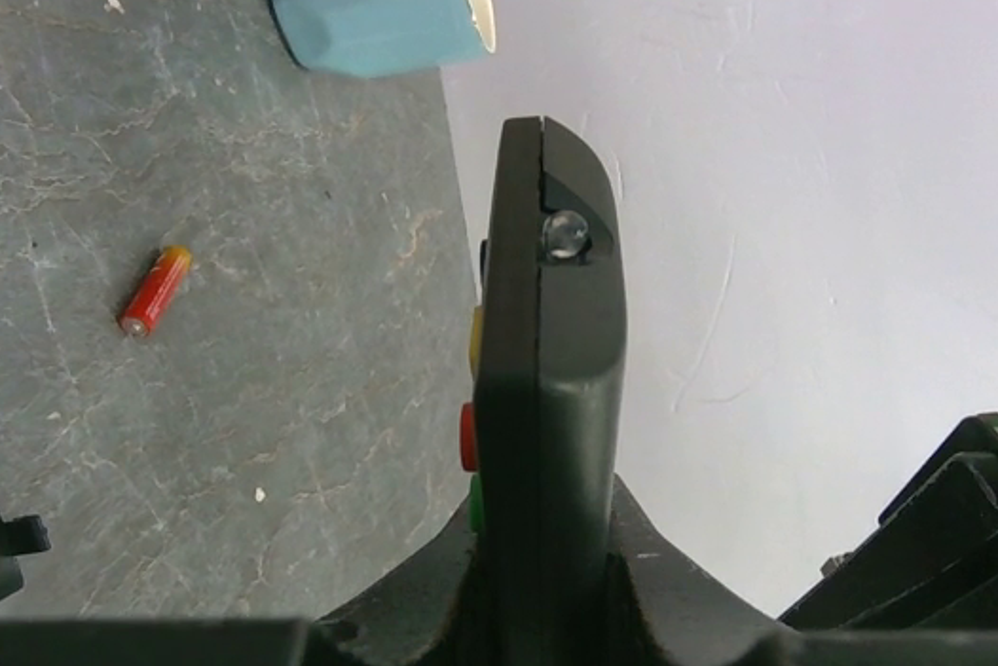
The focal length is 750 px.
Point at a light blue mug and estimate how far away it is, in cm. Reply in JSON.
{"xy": [376, 8], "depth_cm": 39.4}
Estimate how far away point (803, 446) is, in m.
0.79
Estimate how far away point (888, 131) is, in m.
0.74
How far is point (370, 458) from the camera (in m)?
0.46
